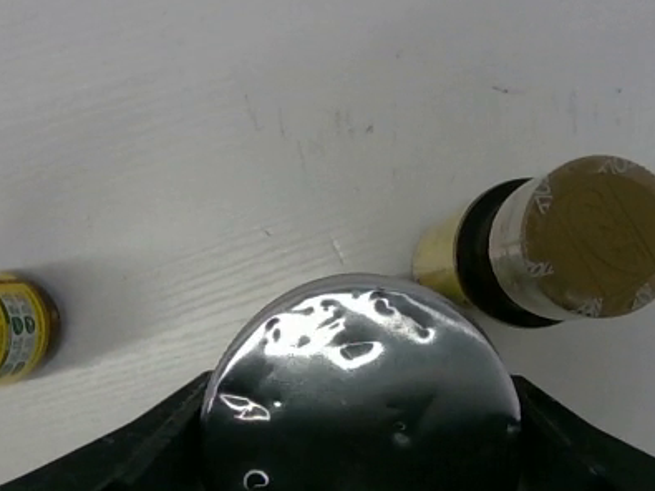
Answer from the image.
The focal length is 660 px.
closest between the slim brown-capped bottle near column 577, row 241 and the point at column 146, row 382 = slim brown-capped bottle near column 577, row 241
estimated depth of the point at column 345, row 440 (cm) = 10.9
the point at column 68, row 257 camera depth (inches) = 10.4
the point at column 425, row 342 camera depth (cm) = 10.9
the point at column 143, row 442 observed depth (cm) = 10.1
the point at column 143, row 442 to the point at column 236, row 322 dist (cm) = 15.8
